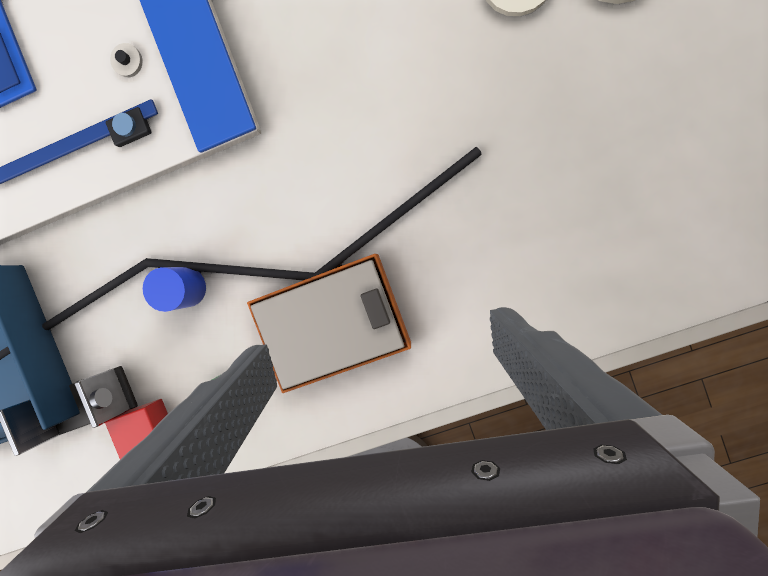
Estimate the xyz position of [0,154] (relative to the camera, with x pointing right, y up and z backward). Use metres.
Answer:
(-0.413, 0.144, -0.393)

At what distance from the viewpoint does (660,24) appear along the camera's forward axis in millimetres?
348

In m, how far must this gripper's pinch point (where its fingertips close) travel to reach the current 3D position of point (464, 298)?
0.214

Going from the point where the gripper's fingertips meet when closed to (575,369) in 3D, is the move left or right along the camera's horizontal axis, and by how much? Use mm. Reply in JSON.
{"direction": "right", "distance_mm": 59}

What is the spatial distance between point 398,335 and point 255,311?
0.469 ft

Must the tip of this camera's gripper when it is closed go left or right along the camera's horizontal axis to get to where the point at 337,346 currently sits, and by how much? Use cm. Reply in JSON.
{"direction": "left", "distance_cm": 4.4}

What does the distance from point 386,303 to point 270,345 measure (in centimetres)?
12.3

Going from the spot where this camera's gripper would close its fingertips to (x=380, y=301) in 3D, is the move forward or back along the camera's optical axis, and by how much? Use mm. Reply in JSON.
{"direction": "forward", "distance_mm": 160}

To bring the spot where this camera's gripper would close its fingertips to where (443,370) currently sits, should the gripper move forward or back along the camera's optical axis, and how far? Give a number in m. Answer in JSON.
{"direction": "forward", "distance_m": 0.202}

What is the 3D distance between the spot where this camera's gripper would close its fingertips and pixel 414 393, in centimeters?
22.5

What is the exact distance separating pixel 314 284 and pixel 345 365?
0.085 m

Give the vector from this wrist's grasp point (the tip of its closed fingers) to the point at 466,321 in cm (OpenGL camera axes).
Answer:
(8.8, -0.4, -19.7)

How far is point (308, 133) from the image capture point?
379 mm

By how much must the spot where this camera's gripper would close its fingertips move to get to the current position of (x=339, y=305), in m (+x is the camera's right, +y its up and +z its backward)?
(-0.041, 0.014, -0.171)

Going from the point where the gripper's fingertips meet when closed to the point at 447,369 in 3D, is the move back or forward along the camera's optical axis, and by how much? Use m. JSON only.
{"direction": "forward", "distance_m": 0.202}

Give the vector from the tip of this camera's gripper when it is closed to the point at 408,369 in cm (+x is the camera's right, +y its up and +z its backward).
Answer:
(2.8, -5.6, -20.5)

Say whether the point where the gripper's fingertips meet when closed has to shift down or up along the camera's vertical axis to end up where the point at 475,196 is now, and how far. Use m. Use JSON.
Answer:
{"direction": "up", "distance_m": 0.124}

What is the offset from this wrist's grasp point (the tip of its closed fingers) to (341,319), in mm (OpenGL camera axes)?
(-39, 0, -172)

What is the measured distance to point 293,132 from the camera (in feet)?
1.248

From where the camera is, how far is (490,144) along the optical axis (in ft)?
1.203
